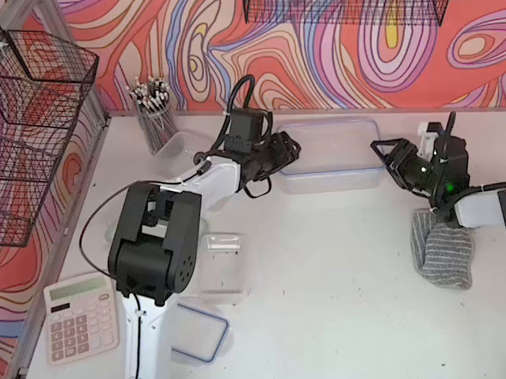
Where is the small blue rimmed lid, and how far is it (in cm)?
(195, 334), 87.2 cm
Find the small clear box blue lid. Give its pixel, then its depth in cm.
(219, 274), 94.9 cm
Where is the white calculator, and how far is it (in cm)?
(79, 317), 86.3 cm
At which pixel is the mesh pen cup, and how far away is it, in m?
(151, 96), 1.007 m
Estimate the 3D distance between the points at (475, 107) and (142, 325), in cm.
99.8
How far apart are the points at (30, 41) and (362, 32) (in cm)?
69.3
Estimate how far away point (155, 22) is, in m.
1.067
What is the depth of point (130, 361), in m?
0.616
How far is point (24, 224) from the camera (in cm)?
65.5
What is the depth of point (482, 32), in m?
1.089
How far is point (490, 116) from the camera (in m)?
1.249
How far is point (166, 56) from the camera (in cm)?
113.8
